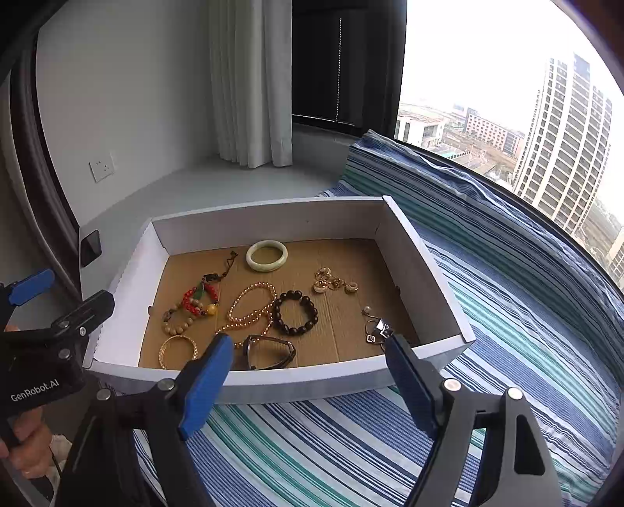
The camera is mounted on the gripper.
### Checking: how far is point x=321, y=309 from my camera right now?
34.3 centimetres

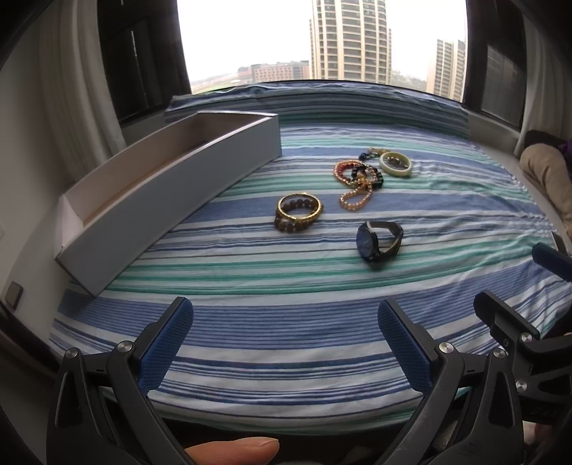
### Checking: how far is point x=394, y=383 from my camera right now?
14.5 centimetres

